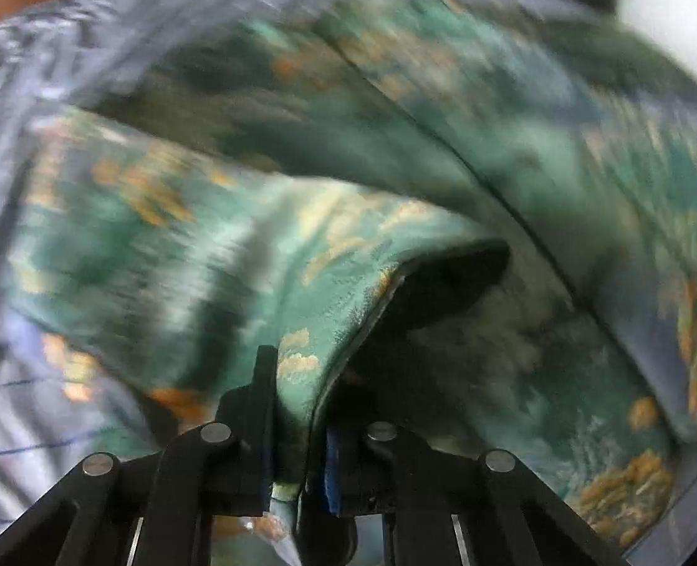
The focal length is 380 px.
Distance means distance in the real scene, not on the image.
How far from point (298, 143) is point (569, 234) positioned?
19.0 centimetres

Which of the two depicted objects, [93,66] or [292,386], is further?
[93,66]

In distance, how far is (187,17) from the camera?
0.53m

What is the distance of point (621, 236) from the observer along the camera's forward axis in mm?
188

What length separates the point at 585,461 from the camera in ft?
0.45

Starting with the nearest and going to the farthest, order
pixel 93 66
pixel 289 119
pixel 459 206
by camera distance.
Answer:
pixel 459 206
pixel 289 119
pixel 93 66

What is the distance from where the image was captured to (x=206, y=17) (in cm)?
50.9

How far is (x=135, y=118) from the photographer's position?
0.28 metres

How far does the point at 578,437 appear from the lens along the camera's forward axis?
0.14 metres

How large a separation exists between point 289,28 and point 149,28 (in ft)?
1.26

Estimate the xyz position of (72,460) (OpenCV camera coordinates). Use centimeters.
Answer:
(-15.3, 10.7, 16.1)

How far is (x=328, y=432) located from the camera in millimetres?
83

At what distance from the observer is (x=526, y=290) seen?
0.19 metres

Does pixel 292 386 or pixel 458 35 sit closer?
pixel 292 386

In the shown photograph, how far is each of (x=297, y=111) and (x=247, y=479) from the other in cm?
28.2

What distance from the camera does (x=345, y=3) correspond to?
413mm

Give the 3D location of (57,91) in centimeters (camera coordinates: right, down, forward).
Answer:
(-45.4, -30.4, 42.4)

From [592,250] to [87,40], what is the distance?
972 mm

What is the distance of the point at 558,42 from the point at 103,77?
61.0 cm

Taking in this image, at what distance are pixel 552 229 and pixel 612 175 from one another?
0.08m

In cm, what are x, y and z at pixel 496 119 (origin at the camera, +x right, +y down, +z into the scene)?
(11.8, -12.1, 26.1)

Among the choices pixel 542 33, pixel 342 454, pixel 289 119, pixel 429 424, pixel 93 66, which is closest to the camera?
pixel 342 454

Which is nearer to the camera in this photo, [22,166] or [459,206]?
[459,206]
